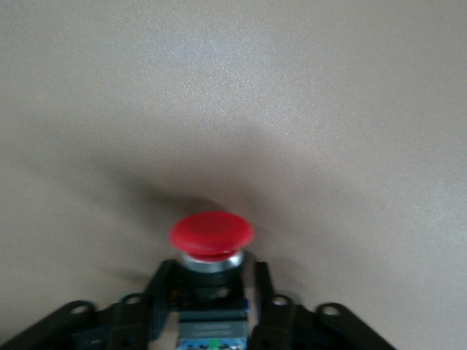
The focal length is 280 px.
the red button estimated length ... 4.0 centimeters
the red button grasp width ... 2.6 centimeters
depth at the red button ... 13.1 centimeters
